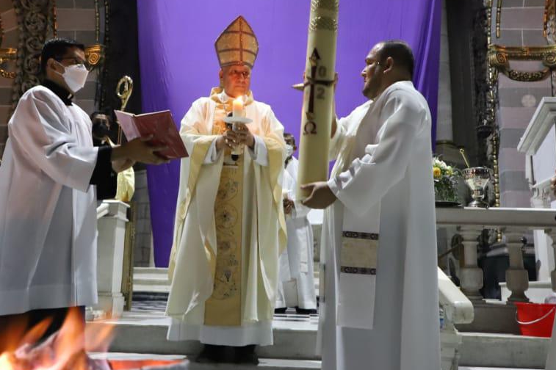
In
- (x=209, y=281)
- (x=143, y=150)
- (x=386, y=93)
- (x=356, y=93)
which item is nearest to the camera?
(x=143, y=150)

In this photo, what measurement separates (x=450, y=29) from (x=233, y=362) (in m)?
9.41

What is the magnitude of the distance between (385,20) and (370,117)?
5849 mm

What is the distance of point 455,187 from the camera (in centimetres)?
477

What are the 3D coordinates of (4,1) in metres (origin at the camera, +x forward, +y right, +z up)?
(10.34, -4.72, 3.16)

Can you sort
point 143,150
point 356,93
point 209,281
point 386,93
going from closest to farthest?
point 143,150 → point 386,93 → point 209,281 → point 356,93

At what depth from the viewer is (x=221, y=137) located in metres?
3.92

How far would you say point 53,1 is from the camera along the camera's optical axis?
32.8 feet

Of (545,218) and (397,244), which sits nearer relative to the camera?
(397,244)

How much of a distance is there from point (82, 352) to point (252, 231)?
2656 millimetres

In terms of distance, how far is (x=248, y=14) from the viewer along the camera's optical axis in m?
8.46

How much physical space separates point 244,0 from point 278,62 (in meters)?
1.10

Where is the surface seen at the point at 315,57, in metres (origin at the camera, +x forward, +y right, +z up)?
(2.32, 0.14, 0.48)

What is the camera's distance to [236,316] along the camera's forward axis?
3748 mm

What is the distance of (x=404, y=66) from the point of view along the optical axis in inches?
117

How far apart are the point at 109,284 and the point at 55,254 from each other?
8.27 ft

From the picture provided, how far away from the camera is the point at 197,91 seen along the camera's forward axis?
8239 mm

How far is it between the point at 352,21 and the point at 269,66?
4.30 ft

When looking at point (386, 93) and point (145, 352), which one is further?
point (145, 352)

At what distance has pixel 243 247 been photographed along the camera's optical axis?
393cm

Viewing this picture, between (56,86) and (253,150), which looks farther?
(253,150)

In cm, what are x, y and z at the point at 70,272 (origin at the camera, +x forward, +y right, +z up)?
(252, -85, -36)

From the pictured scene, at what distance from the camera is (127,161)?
2.39 metres
